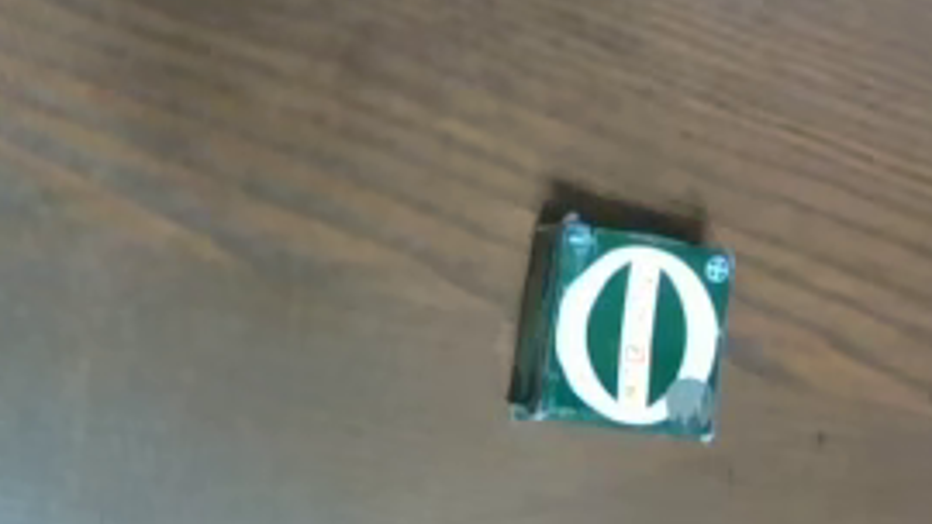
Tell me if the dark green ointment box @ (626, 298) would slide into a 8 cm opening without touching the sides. Yes
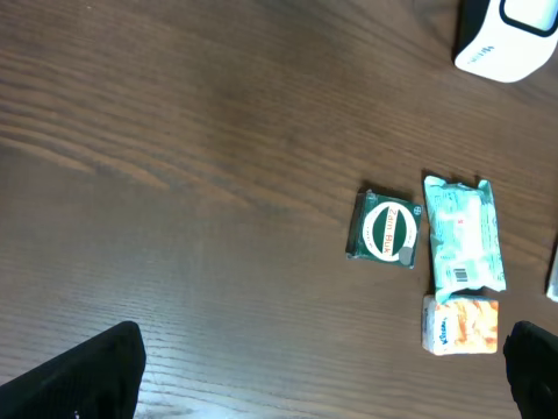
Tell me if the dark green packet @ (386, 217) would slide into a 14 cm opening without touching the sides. Yes
